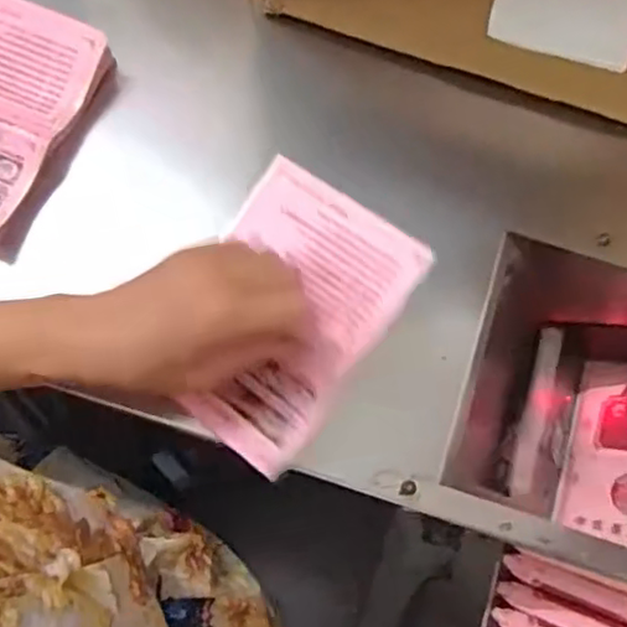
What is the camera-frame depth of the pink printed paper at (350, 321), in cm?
43.1
